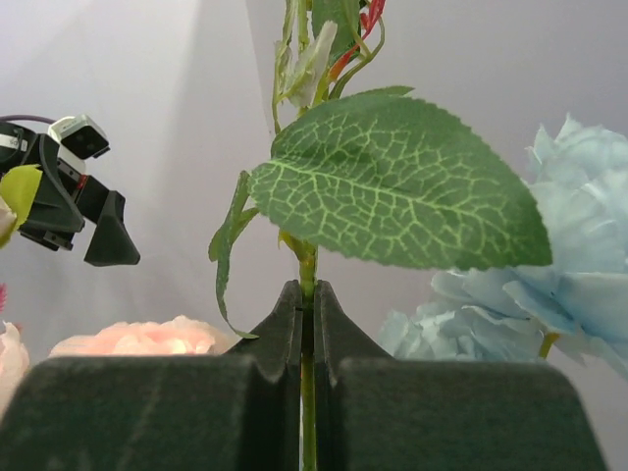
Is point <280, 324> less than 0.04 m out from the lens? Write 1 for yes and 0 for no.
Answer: 0
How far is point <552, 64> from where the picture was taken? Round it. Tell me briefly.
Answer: Point <552, 64> has a depth from the camera of 32 cm.
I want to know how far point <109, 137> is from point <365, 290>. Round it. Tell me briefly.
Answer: Measured point to point, point <109, 137> and point <365, 290> are 51 cm apart.
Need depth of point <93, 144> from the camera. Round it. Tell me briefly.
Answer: Point <93, 144> appears at a camera distance of 47 cm.
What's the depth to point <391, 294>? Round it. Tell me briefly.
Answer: Point <391, 294> appears at a camera distance of 59 cm.
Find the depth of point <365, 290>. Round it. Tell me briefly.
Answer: Relative to the camera, point <365, 290> sits at a depth of 64 cm.
